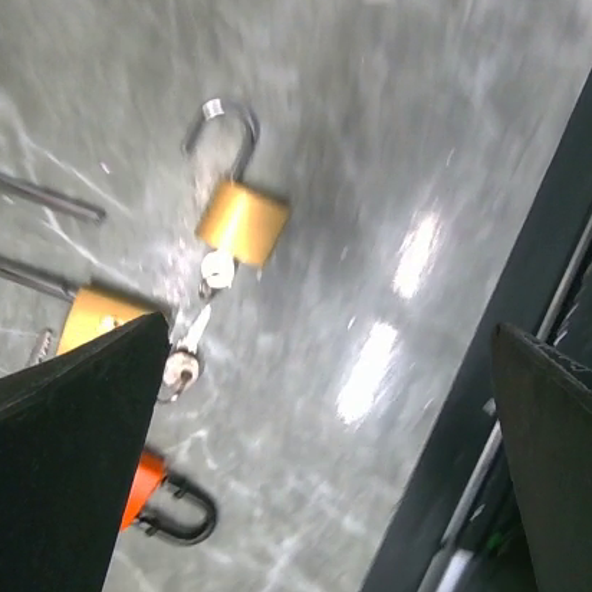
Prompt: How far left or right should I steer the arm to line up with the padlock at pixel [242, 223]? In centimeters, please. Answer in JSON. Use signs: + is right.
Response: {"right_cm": -4.7}

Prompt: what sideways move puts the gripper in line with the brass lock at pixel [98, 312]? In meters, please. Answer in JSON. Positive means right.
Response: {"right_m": -0.117}

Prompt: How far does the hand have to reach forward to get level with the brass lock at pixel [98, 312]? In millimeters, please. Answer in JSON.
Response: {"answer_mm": 73}

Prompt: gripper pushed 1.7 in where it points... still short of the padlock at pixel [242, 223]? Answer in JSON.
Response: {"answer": true}

